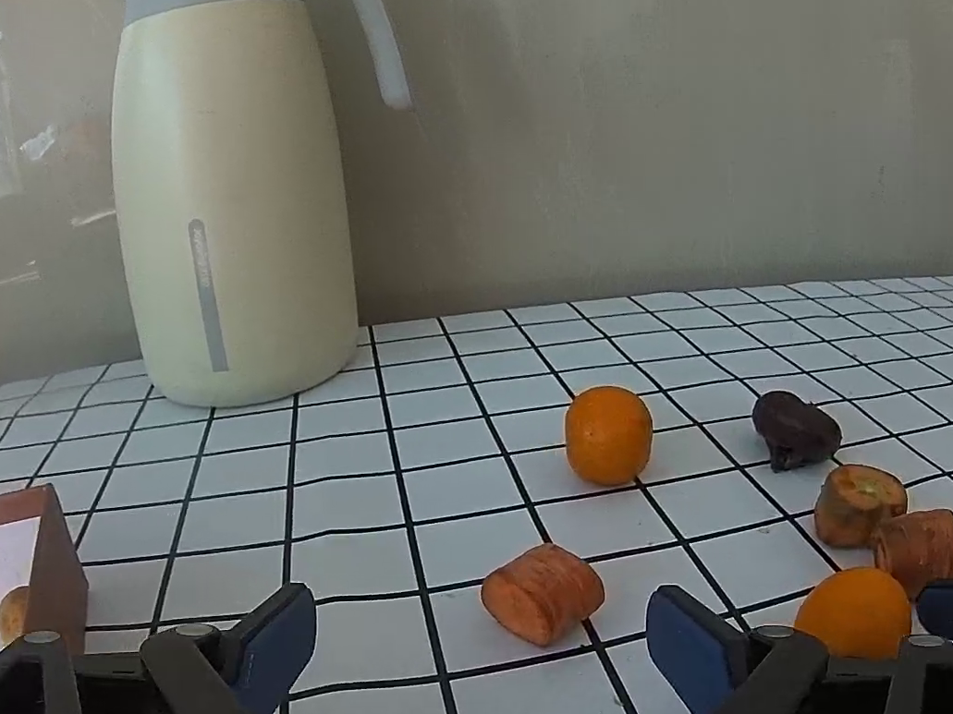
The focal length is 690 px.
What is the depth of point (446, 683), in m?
0.191
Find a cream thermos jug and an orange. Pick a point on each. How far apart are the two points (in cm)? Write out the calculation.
Cream thermos jug: pixel (228, 177), depth: about 30.9 cm
Orange: pixel (608, 423), depth: about 26.2 cm
Difference in the image plane: about 21.1 cm
Depth difference = 30.9 - 26.2 = 4.7 cm
Distance = sqrt(difference in the image plane^2 + depth difference^2) = sqrt(21.1^2 + 4.7^2) = 21.6 cm
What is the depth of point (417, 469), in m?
0.299
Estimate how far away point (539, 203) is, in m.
0.486
